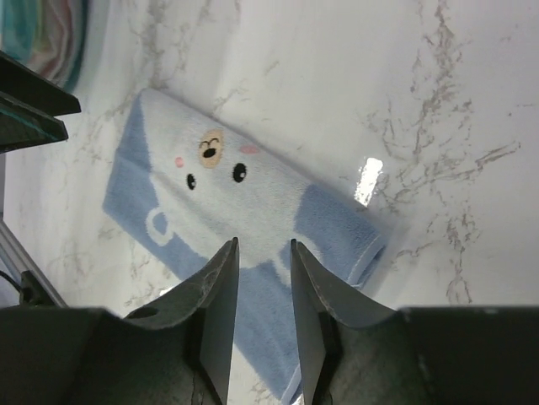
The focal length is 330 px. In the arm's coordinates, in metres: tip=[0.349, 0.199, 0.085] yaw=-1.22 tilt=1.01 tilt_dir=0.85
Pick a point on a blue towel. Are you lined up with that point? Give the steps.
Blue towel: pixel (194, 186)
Spot straight below the gripper: (323, 236)
Offset right in the picture ≈ -0.114 m
Offset up in the picture ≈ 0.032 m
Picture right, in the arm's axes = (cos(yaw), sin(yaw)) = (cos(-1.22), sin(-1.22)) = (0.344, -0.939)
Picture up, in the arm's axes = (-sin(yaw), cos(yaw)) = (0.939, 0.344)
Move = offset right · picture right + offset up · picture up = -0.114 · (0.344, -0.939) + 0.032 · (0.939, 0.344) = (-0.009, 0.118) m
New position = tip + move = (0.349, 0.199) + (-0.009, 0.118) = (0.340, 0.317) m
Distance to move = √((-0.009)² + 0.118²) = 0.118 m
Lined up (within 0.02 m)? 0.118 ≥ 0.02, so no
